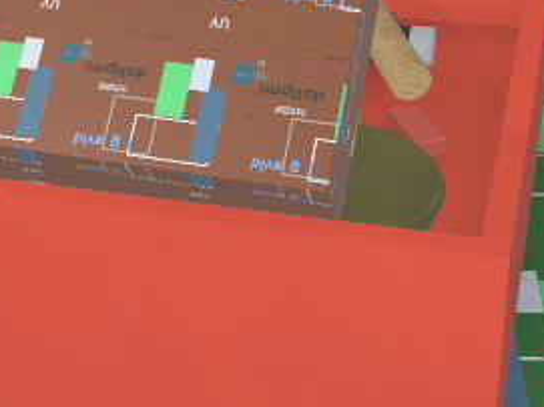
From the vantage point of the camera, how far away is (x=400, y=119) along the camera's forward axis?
99.4 cm

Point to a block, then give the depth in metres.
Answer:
[418, 129], 0.981 metres

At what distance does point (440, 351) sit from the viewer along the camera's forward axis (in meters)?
0.613

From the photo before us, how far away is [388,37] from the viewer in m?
0.845

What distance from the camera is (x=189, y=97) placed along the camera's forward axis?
67.0 centimetres

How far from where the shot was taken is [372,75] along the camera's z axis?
3.561 ft

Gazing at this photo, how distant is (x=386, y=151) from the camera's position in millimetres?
771

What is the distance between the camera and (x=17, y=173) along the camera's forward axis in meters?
0.718

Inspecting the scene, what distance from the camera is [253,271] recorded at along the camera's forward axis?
0.613 meters
